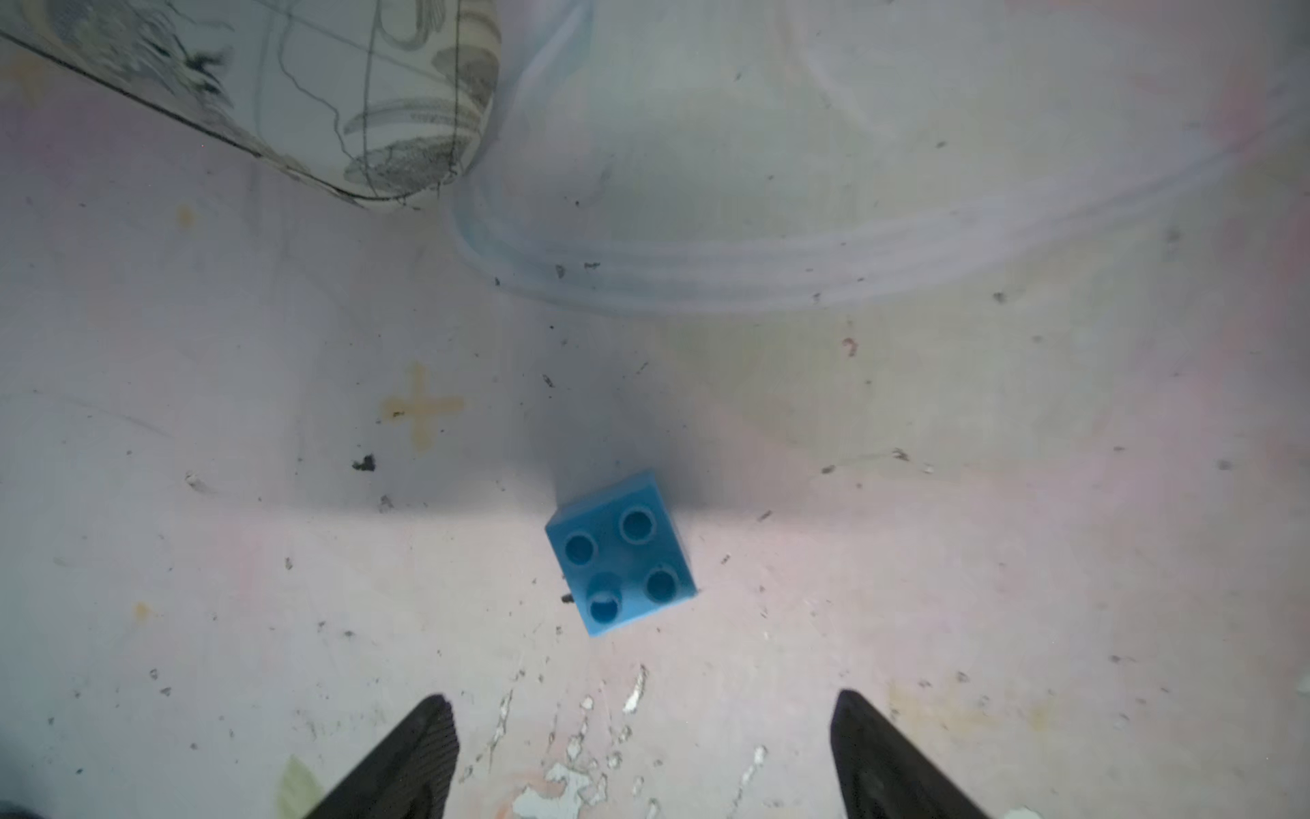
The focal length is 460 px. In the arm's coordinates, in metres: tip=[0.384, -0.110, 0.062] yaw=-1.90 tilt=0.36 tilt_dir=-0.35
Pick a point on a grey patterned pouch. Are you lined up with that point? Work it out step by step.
Grey patterned pouch: at (318, 93)
Where the gripper would land: (641, 623)
Gap right in the image ≈ -0.068 m
Gap up in the image ≈ 0.118 m
Image right, in the arm's axes = (cos(yaw), sin(yaw)) = (cos(-1.90), sin(-1.90)) = (-0.323, -0.946)
Image up, in the arm's axes = (-sin(yaw), cos(yaw)) = (0.946, -0.323)
Move = gap right × image right + gap up × image up = -0.068 × (-0.323, -0.946) + 0.118 × (0.946, -0.323) = (0.134, 0.026) m
New position = tip + move = (0.384, -0.110) + (0.134, 0.026) = (0.518, -0.084) m
Distance to move = √(0.134² + 0.026²) = 0.136 m
Lined up (within 0.02 m)? 0.136 ≥ 0.02, so no
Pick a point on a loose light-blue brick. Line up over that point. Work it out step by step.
Loose light-blue brick: at (619, 554)
Where the gripper would land: (641, 623)
Gap right in the image ≈ -0.006 m
Gap up in the image ≈ 0.018 m
Image right, in the arm's axes = (cos(yaw), sin(yaw)) = (cos(-1.90), sin(-1.90)) = (-0.323, -0.946)
Image up, in the arm's axes = (-sin(yaw), cos(yaw)) = (0.946, -0.323)
Move = gap right × image right + gap up × image up = -0.006 × (-0.323, -0.946) + 0.018 × (0.946, -0.323) = (0.019, 0.000) m
New position = tip + move = (0.384, -0.110) + (0.019, 0.000) = (0.403, -0.110) m
Distance to move = √(0.019² + 0.000²) = 0.019 m
Lined up before moving (within 0.02 m)? 0.019 < 0.02, so yes
